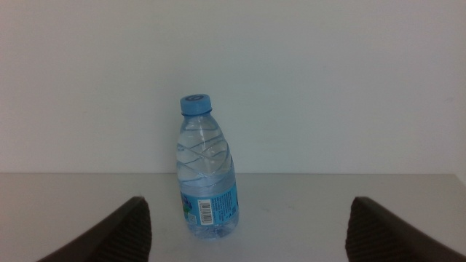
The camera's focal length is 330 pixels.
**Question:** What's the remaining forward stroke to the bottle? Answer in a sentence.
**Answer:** That'd be 0.229 m.

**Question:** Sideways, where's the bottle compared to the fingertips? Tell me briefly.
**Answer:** 0.034 m to the left or so.

